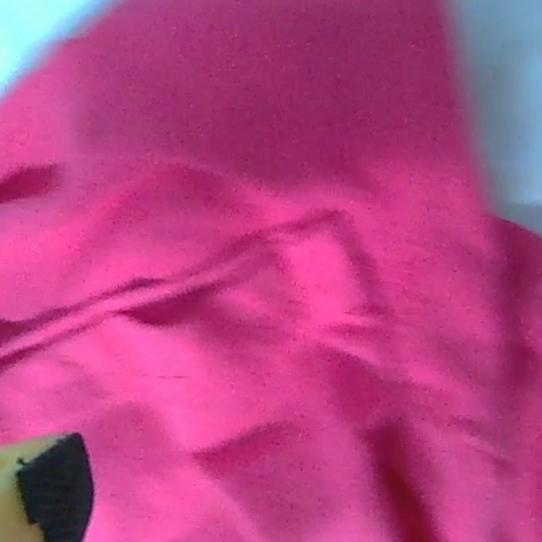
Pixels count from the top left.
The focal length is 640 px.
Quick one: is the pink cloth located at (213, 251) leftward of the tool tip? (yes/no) Yes
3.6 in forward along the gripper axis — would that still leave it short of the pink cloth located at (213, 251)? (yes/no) No
